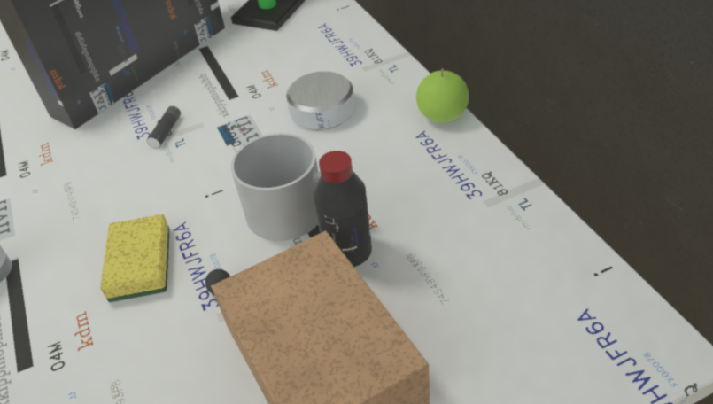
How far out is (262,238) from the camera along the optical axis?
27.89 inches

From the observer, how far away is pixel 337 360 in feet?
1.71

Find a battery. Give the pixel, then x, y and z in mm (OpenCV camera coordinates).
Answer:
[164,127], at (-242, -94, 836)

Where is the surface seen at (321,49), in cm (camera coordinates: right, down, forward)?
(-5.1, -22.2, 96.3)

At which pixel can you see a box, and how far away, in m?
[321,337], 0.535 m

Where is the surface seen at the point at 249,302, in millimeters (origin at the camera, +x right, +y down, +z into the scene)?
(-92, 86, 567)

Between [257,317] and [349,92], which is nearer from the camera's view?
[257,317]

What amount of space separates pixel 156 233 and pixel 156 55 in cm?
35.0

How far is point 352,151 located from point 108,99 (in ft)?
1.16

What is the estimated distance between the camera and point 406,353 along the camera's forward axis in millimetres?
518

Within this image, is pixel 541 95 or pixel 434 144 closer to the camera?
pixel 434 144

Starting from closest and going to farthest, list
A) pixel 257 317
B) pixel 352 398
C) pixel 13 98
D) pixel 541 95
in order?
pixel 352 398 < pixel 257 317 < pixel 13 98 < pixel 541 95

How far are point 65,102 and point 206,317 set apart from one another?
0.39m

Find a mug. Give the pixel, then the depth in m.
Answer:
[276,169], 0.744 m

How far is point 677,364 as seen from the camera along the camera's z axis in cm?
56.3

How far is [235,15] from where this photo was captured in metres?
1.02

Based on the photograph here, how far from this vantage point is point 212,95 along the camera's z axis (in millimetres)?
904

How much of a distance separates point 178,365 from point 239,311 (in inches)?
3.79

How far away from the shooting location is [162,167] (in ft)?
2.65

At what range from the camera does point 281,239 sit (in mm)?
702

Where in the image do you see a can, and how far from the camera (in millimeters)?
(321, 100), 815 millimeters
